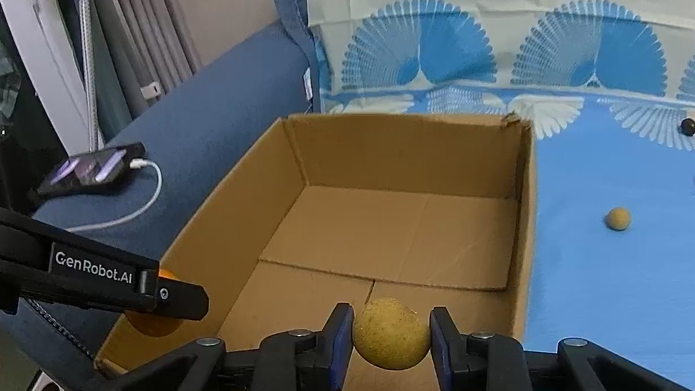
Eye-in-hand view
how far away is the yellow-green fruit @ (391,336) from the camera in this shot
From the lens, the yellow-green fruit @ (391,336) is about 12.4 cm away.
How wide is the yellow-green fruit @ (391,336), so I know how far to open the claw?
The estimated width of the yellow-green fruit @ (391,336) is 2.4 cm.
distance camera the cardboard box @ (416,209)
The camera depth at the cardboard box @ (416,209) is 46.7 cm.
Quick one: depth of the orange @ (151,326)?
The camera sees the orange @ (151,326) at a depth of 18.7 cm.
